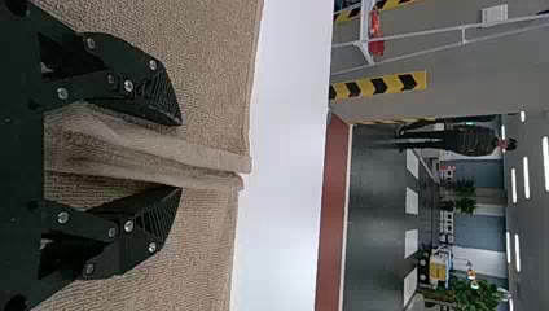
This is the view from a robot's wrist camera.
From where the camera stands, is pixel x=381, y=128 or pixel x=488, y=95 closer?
Pixel x=488, y=95.

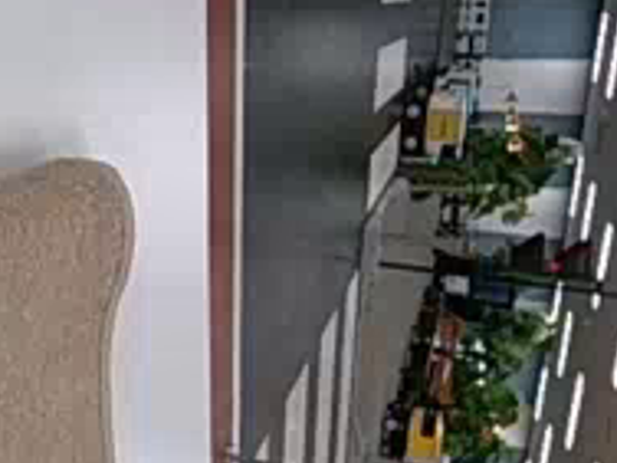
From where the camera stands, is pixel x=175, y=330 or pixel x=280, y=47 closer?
Pixel x=175, y=330.

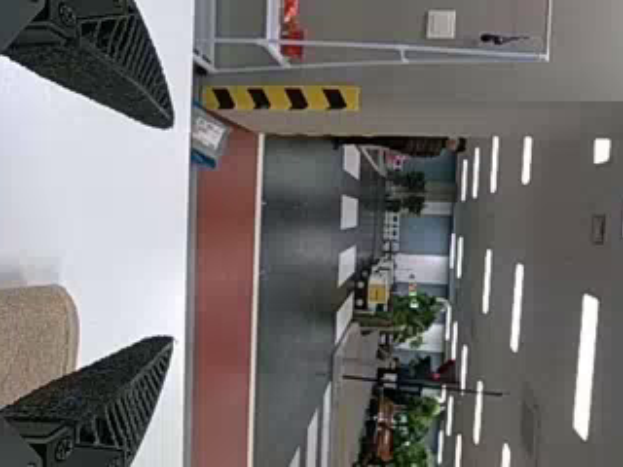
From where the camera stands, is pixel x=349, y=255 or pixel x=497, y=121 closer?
Pixel x=497, y=121.

